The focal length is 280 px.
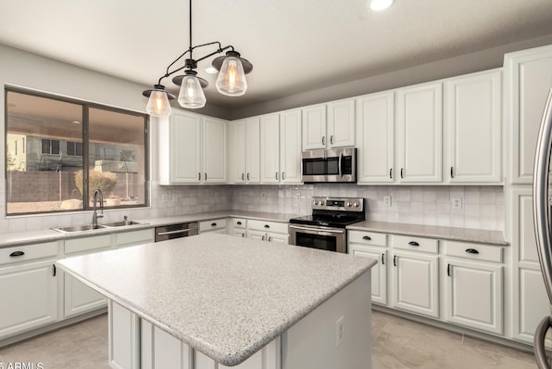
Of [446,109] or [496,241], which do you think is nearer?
[496,241]

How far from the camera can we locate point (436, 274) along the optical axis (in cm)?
262

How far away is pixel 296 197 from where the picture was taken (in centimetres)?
428

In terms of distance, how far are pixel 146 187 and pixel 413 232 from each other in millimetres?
3376

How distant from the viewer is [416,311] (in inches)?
108

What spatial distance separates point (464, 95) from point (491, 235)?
1310mm

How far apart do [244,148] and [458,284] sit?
320 centimetres

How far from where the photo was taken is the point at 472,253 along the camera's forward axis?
246cm

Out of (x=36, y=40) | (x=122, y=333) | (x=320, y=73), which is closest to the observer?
(x=122, y=333)

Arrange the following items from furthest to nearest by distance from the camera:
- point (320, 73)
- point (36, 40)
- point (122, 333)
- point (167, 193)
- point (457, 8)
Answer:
point (167, 193) → point (320, 73) → point (36, 40) → point (457, 8) → point (122, 333)

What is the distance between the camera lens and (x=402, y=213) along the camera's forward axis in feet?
10.9

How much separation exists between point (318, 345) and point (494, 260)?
1966 mm

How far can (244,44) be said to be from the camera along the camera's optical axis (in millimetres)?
2736

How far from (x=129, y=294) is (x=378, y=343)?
2.16 meters

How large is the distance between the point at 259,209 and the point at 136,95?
244 centimetres

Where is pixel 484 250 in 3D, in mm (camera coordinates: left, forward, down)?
(-1761, 2406, 559)

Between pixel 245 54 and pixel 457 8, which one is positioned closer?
pixel 457 8

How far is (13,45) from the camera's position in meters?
2.71

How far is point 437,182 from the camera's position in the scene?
9.33 ft

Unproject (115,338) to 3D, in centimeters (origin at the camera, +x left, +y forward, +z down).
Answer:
(104, 183, 100)

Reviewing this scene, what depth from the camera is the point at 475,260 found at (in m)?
2.45

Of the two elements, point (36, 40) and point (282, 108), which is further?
point (282, 108)

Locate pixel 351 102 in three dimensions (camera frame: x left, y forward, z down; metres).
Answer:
(-0.89, 3.39, -0.97)
